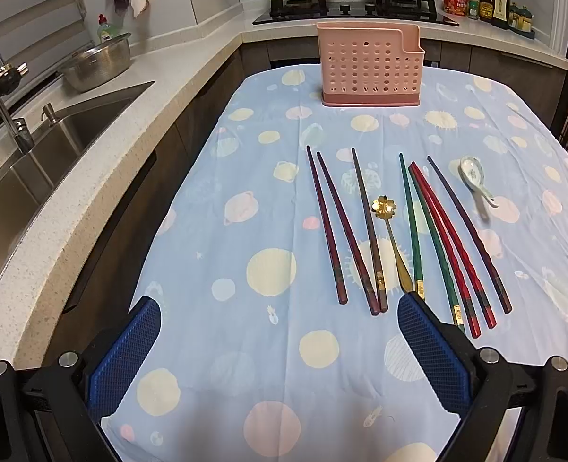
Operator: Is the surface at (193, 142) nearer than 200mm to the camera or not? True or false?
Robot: False.
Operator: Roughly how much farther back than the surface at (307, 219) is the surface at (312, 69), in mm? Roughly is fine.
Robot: Estimated 237mm.
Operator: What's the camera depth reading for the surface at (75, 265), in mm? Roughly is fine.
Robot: 277mm or so.
